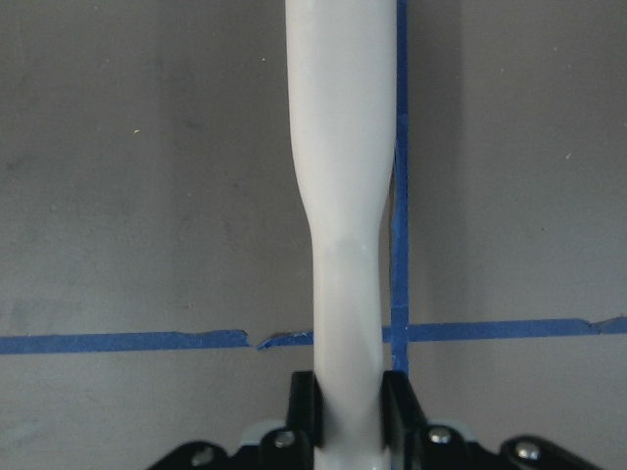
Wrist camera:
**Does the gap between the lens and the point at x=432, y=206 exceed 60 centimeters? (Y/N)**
N

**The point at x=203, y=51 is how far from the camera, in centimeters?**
I'd estimate 23.2 centimeters.

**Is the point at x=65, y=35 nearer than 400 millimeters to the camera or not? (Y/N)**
Y

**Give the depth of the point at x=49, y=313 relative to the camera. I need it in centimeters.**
It's roughly 24.2 centimeters from the lens.

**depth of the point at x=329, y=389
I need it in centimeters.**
It's roughly 15.5 centimeters from the lens.

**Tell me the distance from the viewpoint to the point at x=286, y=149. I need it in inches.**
9.4 inches.

